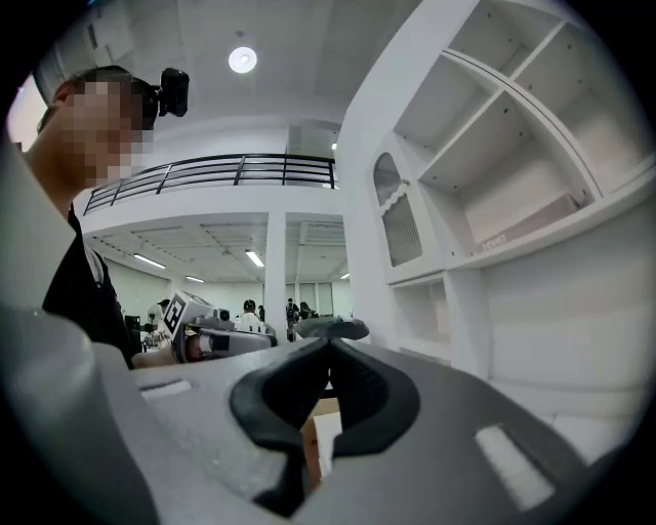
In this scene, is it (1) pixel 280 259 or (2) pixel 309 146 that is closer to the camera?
(1) pixel 280 259

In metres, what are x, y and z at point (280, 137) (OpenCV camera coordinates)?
(-1.120, -2.834, 2.930)

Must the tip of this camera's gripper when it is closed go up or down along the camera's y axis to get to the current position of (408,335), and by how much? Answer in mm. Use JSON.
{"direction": "down", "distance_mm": 272}

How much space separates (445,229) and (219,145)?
168.55 inches

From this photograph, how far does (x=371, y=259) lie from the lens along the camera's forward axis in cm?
131.9

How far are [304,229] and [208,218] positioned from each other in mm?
1510

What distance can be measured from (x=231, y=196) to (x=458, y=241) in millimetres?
2379

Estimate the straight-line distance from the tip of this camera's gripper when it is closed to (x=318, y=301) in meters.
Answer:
5.737

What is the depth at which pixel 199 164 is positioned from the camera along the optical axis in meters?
2.061

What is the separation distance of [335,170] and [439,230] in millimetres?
2643

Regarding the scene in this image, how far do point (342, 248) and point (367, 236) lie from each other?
2298 mm

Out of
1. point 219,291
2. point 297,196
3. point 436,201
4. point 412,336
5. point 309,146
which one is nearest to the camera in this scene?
point 436,201

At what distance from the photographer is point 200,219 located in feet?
5.955

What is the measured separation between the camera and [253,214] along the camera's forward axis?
1.888 meters

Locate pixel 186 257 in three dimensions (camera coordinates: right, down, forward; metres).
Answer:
(-4.116, -0.085, 3.524)

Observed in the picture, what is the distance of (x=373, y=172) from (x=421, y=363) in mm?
870

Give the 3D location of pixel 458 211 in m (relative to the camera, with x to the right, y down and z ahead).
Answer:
(0.507, -0.192, 0.486)

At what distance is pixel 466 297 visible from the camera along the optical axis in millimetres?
375

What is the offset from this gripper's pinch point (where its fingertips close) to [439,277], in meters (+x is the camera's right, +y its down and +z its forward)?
(0.336, -0.004, 0.298)

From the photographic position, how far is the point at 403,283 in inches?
22.18

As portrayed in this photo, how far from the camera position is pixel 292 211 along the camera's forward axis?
1921mm

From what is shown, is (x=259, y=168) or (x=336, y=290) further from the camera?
(x=336, y=290)

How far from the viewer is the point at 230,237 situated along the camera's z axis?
9.391 ft

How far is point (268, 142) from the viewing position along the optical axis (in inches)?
110.62

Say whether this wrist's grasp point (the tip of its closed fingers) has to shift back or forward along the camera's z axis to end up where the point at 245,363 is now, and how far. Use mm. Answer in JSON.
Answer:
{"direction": "back", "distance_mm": 44}

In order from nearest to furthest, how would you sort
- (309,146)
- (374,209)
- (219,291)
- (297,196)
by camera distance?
(374,209) → (297,196) → (309,146) → (219,291)

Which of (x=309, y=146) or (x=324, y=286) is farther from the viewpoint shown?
(x=324, y=286)
